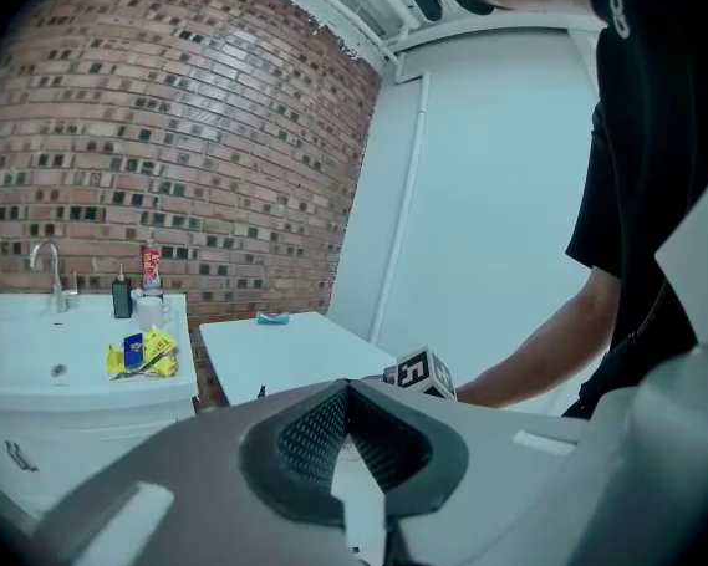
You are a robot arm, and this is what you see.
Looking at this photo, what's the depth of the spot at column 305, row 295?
1118 mm

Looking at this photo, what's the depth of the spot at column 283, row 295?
1000 mm

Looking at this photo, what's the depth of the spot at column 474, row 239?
718 mm

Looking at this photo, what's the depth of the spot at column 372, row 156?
1087 mm

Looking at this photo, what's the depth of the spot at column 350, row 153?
1054 mm

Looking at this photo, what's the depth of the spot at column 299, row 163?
845 mm

